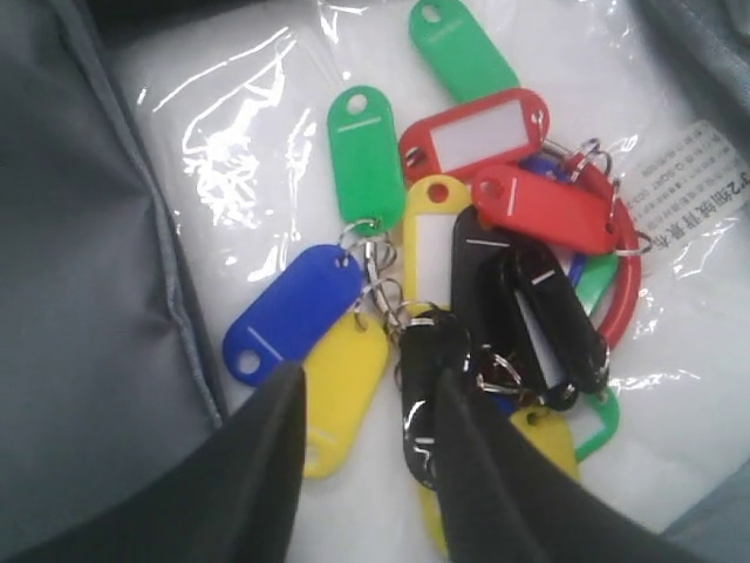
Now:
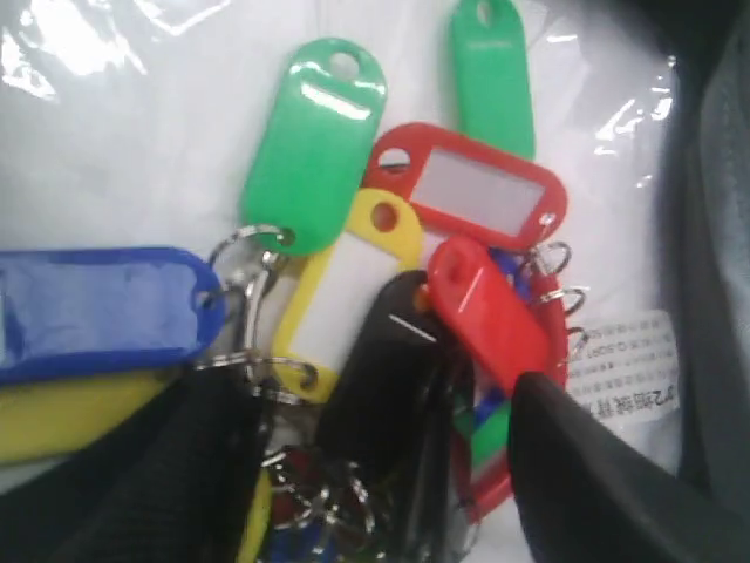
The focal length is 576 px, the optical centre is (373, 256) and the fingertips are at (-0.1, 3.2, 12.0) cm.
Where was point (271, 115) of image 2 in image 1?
[332, 160]
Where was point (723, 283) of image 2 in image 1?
[713, 74]
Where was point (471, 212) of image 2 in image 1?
[487, 149]
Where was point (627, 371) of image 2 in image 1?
[695, 182]
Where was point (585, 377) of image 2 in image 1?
[660, 205]
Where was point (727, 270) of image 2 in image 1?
[711, 62]
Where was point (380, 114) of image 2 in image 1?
[392, 119]
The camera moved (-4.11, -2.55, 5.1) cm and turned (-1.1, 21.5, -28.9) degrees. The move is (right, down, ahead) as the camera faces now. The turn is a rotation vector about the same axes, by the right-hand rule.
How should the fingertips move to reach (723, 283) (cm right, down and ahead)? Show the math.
In image 1: (713, 74)
Lens distortion: small
With the camera's turn undone = (713, 74) rotated by (1.1, -21.5, 28.9) degrees = (512, 202)
Shift in x = 512 − 723 = -211 px
Pixels from centre = 512 − 373 = 139 px
Depth = (focal length × move right − pixels from centre × move ahead) / shift = (576 × (-4.11) − 139 × 5.1) / (-211) = (-2367.36 − 708.9) / (-211) = -3076.26 / (-211) = 14.6 cm
Right of the camera = (x − centre x) × depth / focal length = (723 − 373) × 14.6 / 576 = 8.9 cm
Down from the camera = (y − centre y) × depth / focal length = (283 − 256) × 14.6 / 576 = 0.7 cm
Offset = (right, down, depth) − fingertips = (8.9, 0.7, 14.6) − (-0.1, 3.2, 12.0) = (9.0, -2.5, 2.6) cm
Between the fingers? no
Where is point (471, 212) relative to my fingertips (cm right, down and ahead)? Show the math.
In image 1: (487, 149)
Lens distortion: small
With the camera's turn undone = (487, 149) rotated by (1.1, -21.5, 28.9) degrees = (317, 154)
Shift in x = 317 − 471 = -154 px
Pixels from centre = 317 − 373 = -56 px
Depth = (focal length × move right − pixels from centre × move ahead) / shift = (576 × (-4.11) − (-56) × 5.1) / (-154) = (-2367.36 − (-285.6)) / (-154) = -2081.76 / (-154) = 13.5 cm
Right of the camera = (x − centre x) × depth / focal length = (471 − 373) × 13.5 / 576 = 2.3 cm
Down from the camera = (y − centre y) × depth / focal length = (212 − 256) × 13.5 / 576 = -1.0 cm
Offset = (right, down, depth) − fingertips = (2.3, -1.0, 13.5) − (-0.1, 3.2, 12.0) = (2.4, -4.2, 1.5) cm
Between the fingers? no
